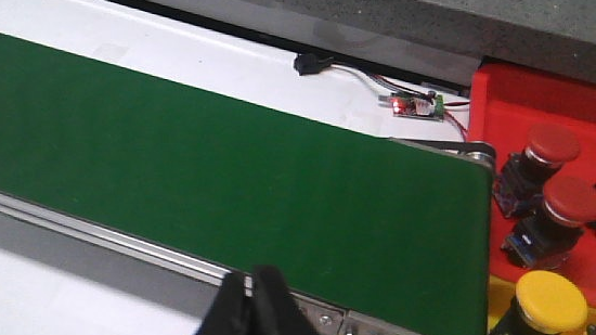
Side to side, the width of the yellow button @ (x=551, y=301) is about 3.7 cm.
Between the red tray and the yellow button @ (x=551, y=301), the more distant from the lens is the red tray.
The large red button @ (x=554, y=142) is at a depth of 39.2 cm.
